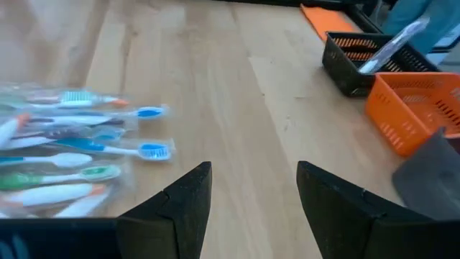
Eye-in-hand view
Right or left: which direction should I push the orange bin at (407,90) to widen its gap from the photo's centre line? right
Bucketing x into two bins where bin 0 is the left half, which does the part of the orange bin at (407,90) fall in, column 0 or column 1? column 1
